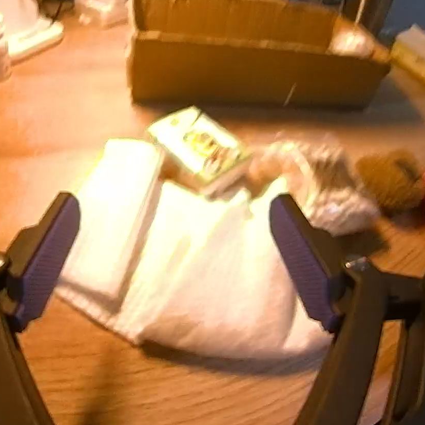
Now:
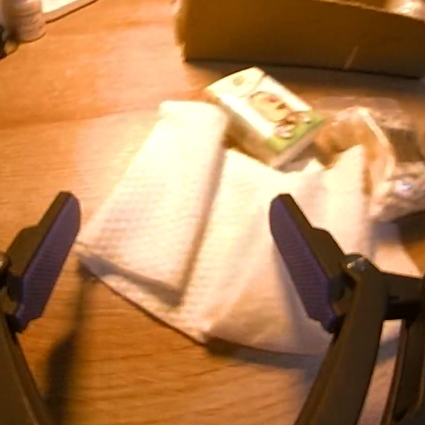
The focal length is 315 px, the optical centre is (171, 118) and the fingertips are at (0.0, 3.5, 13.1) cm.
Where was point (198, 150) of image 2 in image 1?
[136, 183]
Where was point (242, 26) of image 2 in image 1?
[182, 72]
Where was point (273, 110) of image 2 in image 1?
[204, 147]
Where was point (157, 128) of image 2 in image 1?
[101, 164]
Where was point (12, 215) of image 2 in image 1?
out of view
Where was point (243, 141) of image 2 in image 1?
[177, 174]
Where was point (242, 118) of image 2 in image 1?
[174, 155]
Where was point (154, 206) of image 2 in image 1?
[97, 230]
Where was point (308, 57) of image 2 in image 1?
[248, 95]
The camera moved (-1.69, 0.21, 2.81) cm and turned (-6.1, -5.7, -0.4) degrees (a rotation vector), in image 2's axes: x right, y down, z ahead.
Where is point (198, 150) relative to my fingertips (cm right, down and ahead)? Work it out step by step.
Match in image 1: (136, 183)
Lens distortion: small
With the camera's turn undone = (136, 183) rotated by (6.1, 5.7, 0.4) degrees = (167, 148)
Shift in x = 167 - 198 = -31 px
Pixels from centre = 167 - 171 = -4 px
Depth = (focal length * move right - pixels from centre * move ahead) / shift = (315 * (-1.69) - (-4) * 2.81) / (-31) = (-532.35 - (-11.24)) / (-31) = -521.11 / (-31) = 16.8 cm
Right of the camera = (x - centre x) * depth / focal length = (198 - 171) * 16.8 / 315 = 1.4 cm
Down from the camera = (y - centre y) * depth / focal length = (150 - 118) * 16.8 / 315 = 1.7 cm
Offset = (right, down, depth) - fingertips = (1.4, 1.7, 16.8) - (0.0, 3.5, 13.1) = (1.4, -1.8, 3.7) cm
Would the fingertips close on that exact spot? no
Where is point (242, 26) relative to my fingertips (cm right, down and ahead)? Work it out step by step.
Match in image 1: (182, 72)
Lens distortion: too large to triangulate
Depth ≈ 21.9 cm
Right of the camera ≈ 5.2 cm
Down from the camera ≈ -6.6 cm
Offset = (right, down, depth) - fingertips = (5.2, -6.6, 21.9) - (0.0, 3.5, 13.1) = (5.2, -10.1, 8.8) cm
Would the fingertips close on that exact spot? no
